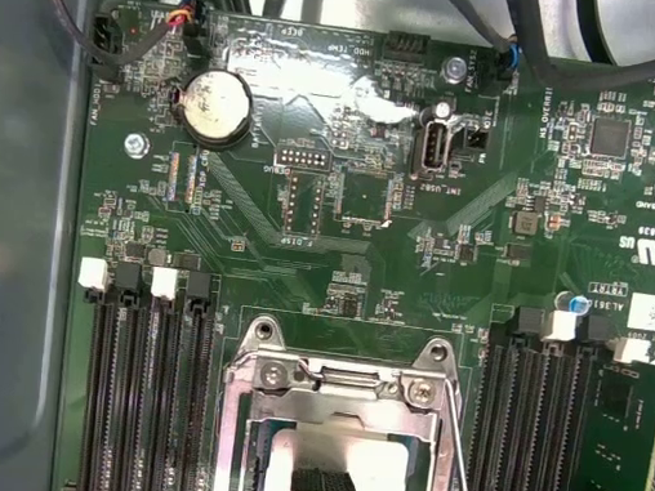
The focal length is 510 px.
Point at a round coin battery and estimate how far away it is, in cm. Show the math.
Pixel: (214, 105)
Endpoints: (204, 72), (223, 148)
Apparent span = sqrt((223 - 204)**2 + (148 - 72)**2) = 78 px
Physical span ~ 2.3 cm
Depth = focal length * physical span / apparent span = 510 * 2.3 / 78 = 15.0 cm
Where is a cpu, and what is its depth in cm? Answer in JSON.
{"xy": [382, 464], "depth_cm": 15.9}
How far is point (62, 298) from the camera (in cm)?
16.0
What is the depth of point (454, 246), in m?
0.163
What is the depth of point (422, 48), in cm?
15.5
